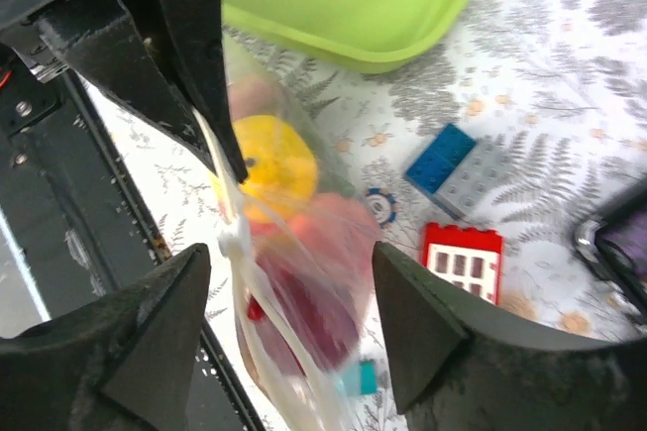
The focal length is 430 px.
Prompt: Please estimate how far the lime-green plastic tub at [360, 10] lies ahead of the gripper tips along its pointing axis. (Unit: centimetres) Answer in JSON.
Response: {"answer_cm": 34}

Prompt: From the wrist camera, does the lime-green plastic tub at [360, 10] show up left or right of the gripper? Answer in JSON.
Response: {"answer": "right"}

